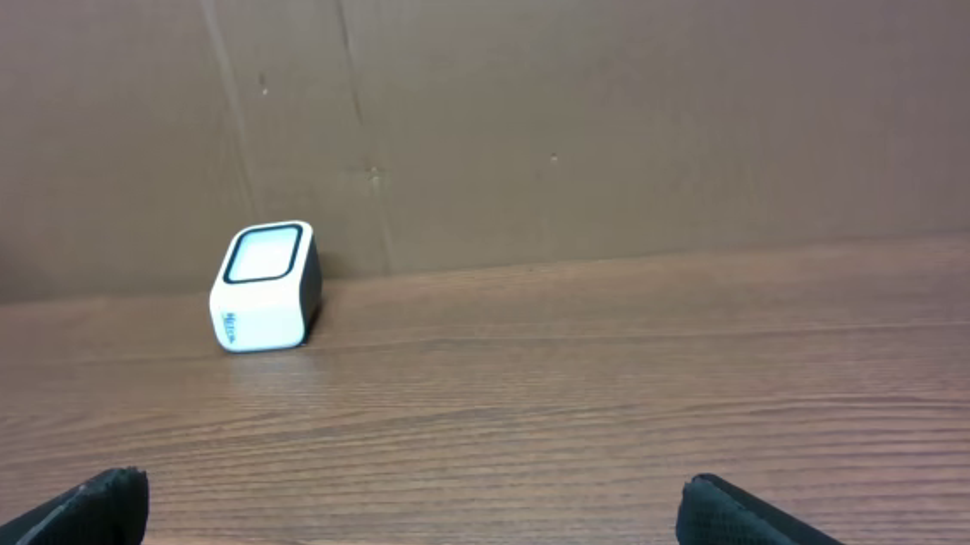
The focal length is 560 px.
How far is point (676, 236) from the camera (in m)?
0.564
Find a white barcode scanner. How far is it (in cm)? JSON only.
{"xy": [265, 296], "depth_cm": 50.8}
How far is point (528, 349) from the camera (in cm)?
45.9
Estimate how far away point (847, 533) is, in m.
0.268
